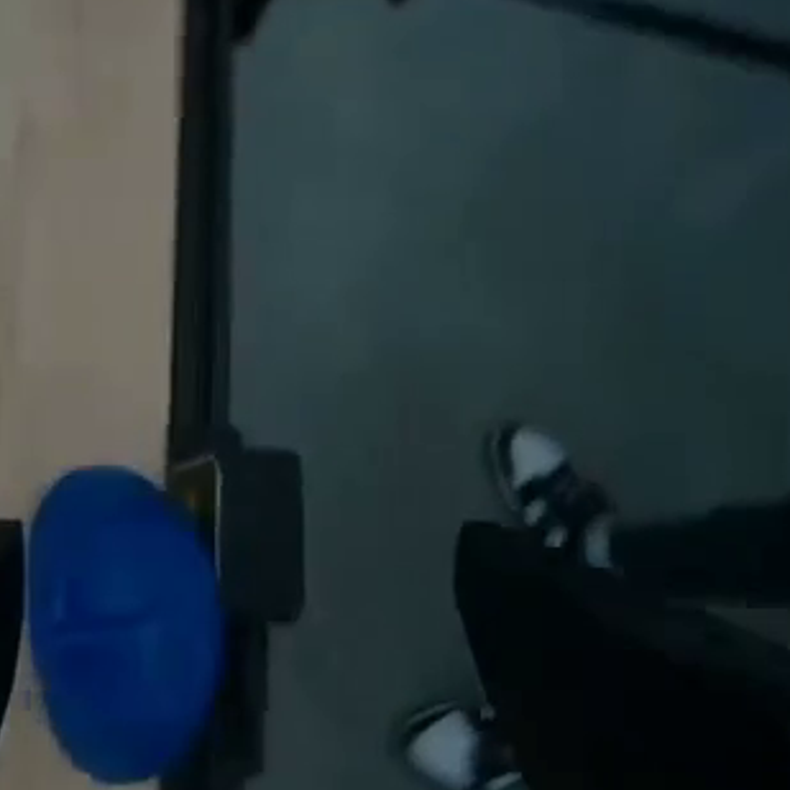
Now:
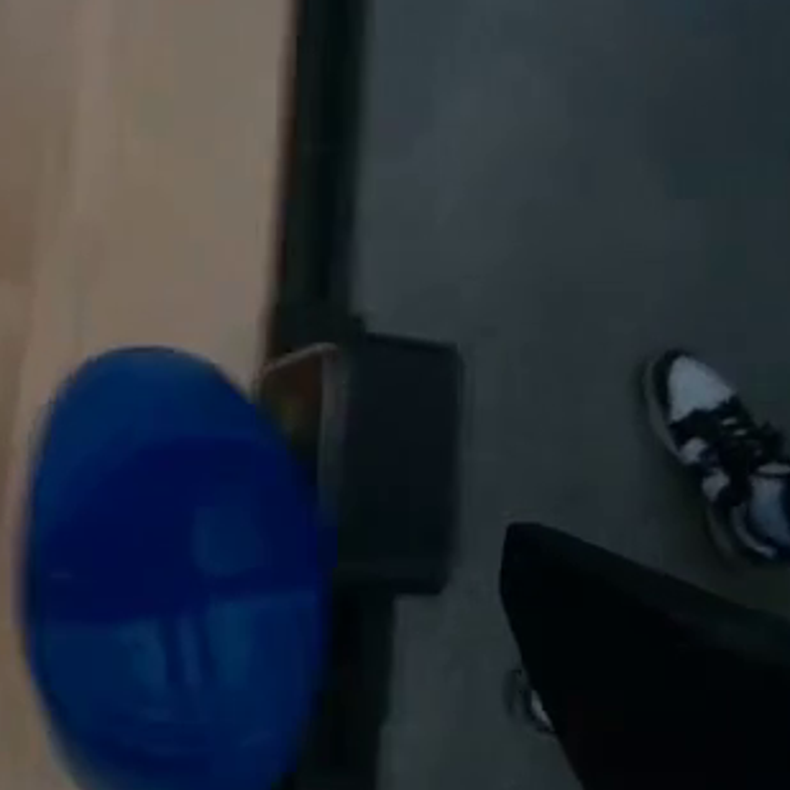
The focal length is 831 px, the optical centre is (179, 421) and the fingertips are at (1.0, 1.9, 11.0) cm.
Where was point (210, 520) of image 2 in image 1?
[148, 573]
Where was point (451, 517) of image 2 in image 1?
[301, 572]
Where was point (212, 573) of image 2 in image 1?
[151, 604]
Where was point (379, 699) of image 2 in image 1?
[261, 693]
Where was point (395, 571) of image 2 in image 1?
[266, 606]
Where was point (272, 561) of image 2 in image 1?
[187, 596]
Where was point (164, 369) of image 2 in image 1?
[111, 482]
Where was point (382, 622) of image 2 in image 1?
[261, 639]
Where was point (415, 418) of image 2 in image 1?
[272, 503]
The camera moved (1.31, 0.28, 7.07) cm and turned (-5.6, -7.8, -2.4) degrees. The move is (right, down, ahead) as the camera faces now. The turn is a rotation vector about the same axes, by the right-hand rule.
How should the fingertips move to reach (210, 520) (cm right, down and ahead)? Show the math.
Same point in image 1: (148, 573)
Lens distortion: small
Without the rotation = (148, 573) rotated by (5.6, 7.8, 2.4) degrees = (257, 492)
Parallax in x = 257 - 210 = 47 px
Pixels from centre = 257 - 179 = 78 px
Depth = (focal length × move right - pixels from centre × move ahead) / parallax = (831 × 1.31 - 78 × 7.07) / 47 = (1088.61 - 551.46) / 47 = 537.15 / 47 = 11.4 cm
Right of the camera = (x - centre x) × depth / focal length = (210 - 179) × 11.4 / 831 = 0.4 cm
Down from the camera = (y - centre y) × depth / focal length = (520 - 421) × 11.4 / 831 = 1.4 cm
From the fingertips = (right, down, depth) - fingertips = (0.4, 1.4, 11.4) - (1.0, 1.9, 11.0) = (-0.6, -0.5, 0.4) cm
Between the fingers? maybe
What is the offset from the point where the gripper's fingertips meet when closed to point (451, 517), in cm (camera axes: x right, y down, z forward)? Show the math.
Same point in image 1: (301, 572)
Lens distortion: small
Without the rotation = (301, 572) rotated by (5.6, 7.8, 2.4) degrees = (412, 500)
Parallax in x = 412 - 451 = -39 px
Pixels from centre = 412 - 179 = 233 px
Depth = (focal length × move right - pixels from centre × move ahead) / parallax = (831 × 1.31 - 233 × 7.07) / (-39) = (1088.61 - 1647.31) / (-39) = -558.7 / (-39) = 14.3 cm
Right of the camera = (x - centre x) × depth / focal length = (451 - 179) × 14.3 / 831 = 4.7 cm
Down from the camera = (y - centre y) × depth / focal length = (517 - 421) × 14.3 / 831 = 1.7 cm
From the fingertips = (right, down, depth) - fingertips = (4.7, 1.7, 14.3) - (1.0, 1.9, 11.0) = (3.7, -0.2, 3.3) cm
Between the fingers? no
